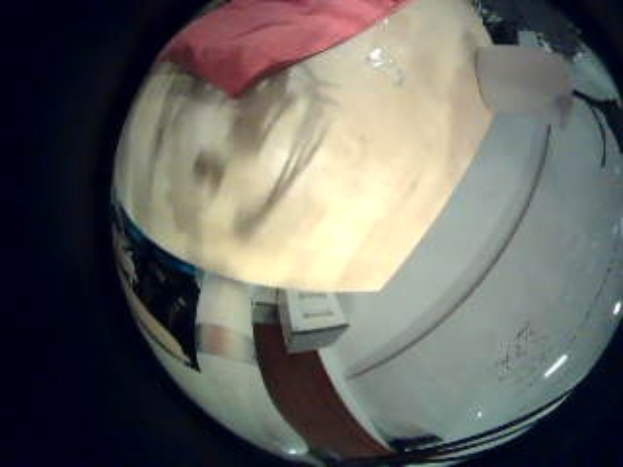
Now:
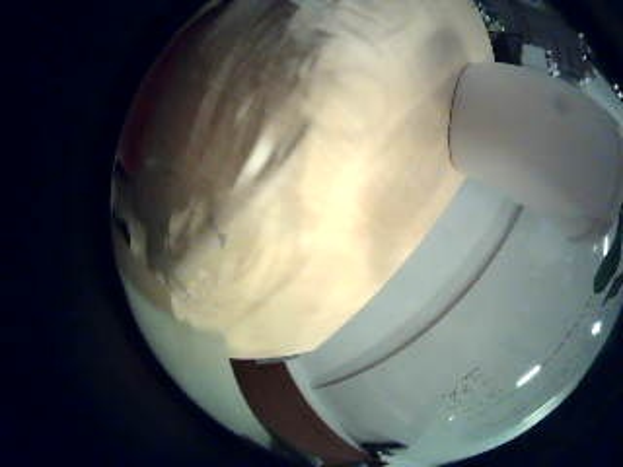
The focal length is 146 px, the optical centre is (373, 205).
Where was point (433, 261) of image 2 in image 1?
[474, 219]
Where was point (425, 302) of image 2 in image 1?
[471, 259]
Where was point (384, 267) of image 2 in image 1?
[454, 165]
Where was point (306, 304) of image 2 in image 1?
[413, 171]
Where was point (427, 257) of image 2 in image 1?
[468, 217]
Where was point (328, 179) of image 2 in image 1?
[438, 78]
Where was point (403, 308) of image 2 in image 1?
[450, 269]
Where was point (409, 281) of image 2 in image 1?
[454, 241]
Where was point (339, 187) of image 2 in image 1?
[441, 84]
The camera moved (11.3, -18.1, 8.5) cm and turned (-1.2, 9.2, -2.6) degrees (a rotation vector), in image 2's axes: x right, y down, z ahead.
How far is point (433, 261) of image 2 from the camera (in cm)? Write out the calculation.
Same point in image 1: (474, 219)
Lens distortion: too large to triangulate
Estimated depth ≈ 61.4 cm
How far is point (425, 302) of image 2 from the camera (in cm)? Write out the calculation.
Same point in image 1: (471, 259)
Lens distortion: too large to triangulate
Estimated depth ≈ 56.6 cm
